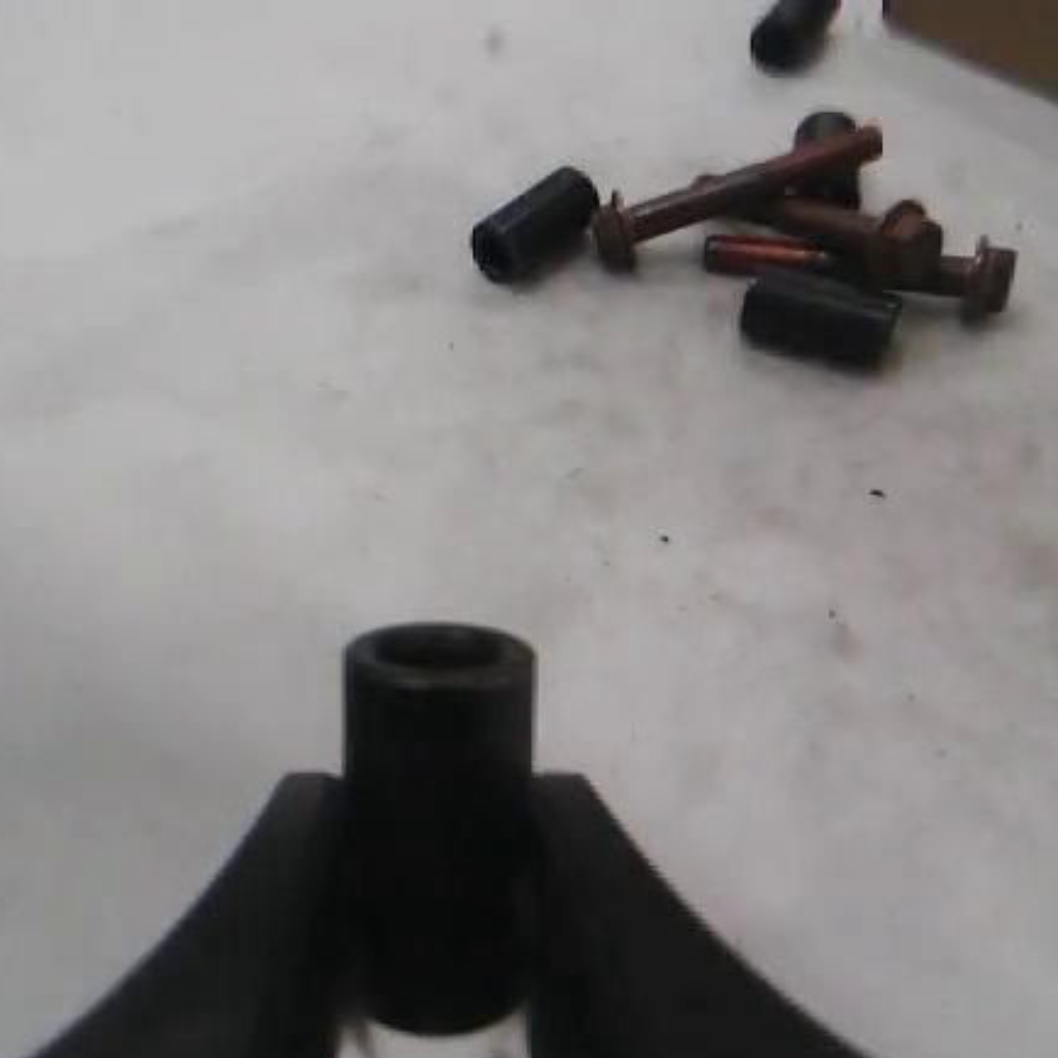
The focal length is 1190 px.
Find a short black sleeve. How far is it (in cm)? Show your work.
Pixel: (440, 742)
Edge pixels: (438, 622), (438, 1034)
Span in pixels = 1034 − 622 = 412 px
Real span ≈ 3.7 cm
Depth = focal length × real span ÷ span in pixels = 1190 × 3.7 ÷ 412 = 10.7 cm
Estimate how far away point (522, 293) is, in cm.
29.4
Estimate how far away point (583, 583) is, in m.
0.241
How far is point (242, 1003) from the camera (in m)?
0.076
